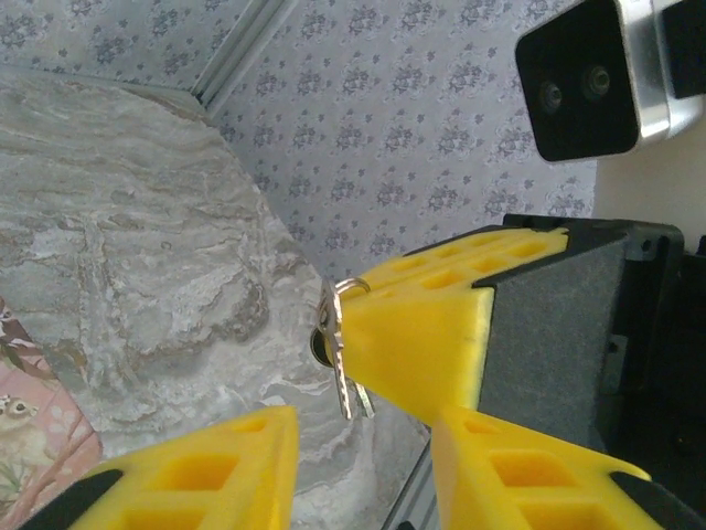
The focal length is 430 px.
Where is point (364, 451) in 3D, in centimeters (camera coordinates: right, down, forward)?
(0.8, 24.8, 57.9)

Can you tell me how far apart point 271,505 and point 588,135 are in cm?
12.5

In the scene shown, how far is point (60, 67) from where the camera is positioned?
0.576 metres

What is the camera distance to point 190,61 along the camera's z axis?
72.0 cm

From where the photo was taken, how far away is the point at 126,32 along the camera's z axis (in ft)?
1.960

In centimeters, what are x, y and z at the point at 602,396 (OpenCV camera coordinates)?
(6.0, 3.2, 10.6)

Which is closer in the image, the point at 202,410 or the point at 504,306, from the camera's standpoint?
the point at 504,306

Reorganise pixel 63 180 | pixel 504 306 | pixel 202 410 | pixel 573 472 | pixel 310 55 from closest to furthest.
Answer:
pixel 573 472
pixel 504 306
pixel 202 410
pixel 63 180
pixel 310 55

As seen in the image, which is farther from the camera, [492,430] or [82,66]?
[82,66]

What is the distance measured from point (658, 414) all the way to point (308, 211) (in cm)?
70.6

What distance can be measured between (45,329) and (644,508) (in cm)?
46.0

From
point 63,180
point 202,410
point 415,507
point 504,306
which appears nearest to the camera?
point 504,306

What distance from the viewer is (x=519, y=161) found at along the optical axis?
1.988 ft

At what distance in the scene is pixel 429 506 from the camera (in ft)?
1.998

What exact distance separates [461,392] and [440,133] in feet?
1.990

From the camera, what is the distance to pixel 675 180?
12.3 centimetres

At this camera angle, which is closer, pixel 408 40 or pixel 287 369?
pixel 287 369

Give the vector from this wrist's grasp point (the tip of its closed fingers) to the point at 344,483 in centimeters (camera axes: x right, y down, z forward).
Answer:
(-1.8, 23.1, 43.4)

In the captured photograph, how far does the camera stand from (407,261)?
0.408 feet

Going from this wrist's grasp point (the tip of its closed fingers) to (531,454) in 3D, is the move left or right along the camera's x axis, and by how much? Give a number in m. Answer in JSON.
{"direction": "right", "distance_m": 0.026}

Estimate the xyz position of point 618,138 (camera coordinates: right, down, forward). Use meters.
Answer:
(0.071, -0.035, 0.117)

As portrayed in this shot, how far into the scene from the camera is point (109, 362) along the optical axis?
409 millimetres

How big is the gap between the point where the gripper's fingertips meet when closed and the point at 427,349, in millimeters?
22

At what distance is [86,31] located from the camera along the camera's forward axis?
55.9 cm

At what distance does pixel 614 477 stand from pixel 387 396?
4.8cm

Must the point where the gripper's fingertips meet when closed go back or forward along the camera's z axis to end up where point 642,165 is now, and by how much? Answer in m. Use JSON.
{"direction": "forward", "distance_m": 0.040}

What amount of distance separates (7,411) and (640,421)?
334 mm
